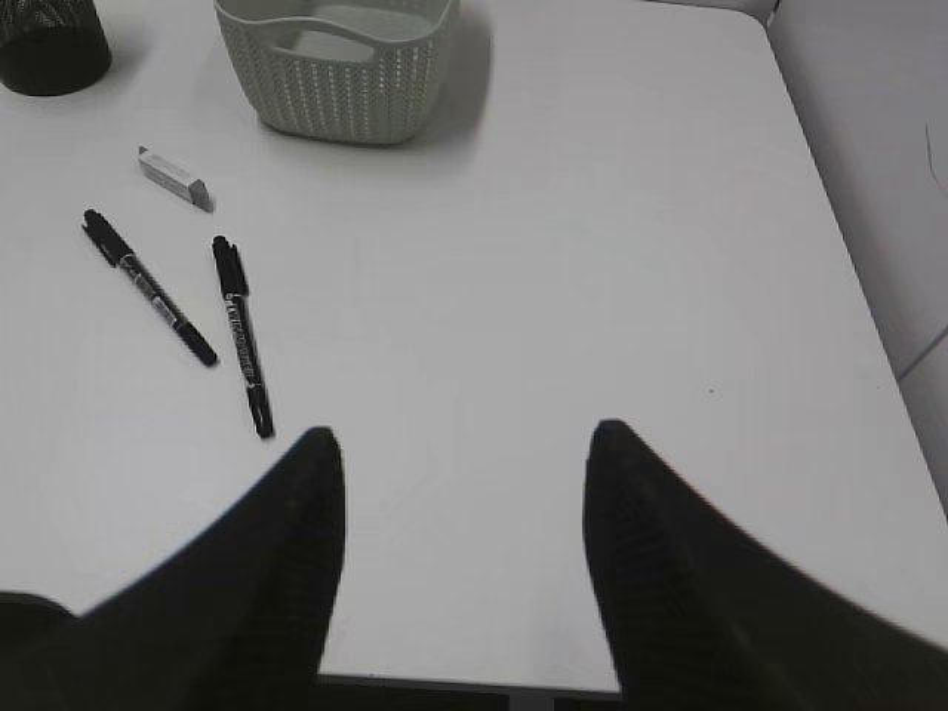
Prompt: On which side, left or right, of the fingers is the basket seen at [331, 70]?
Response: Left.

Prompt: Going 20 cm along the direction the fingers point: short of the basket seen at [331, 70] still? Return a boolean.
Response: True

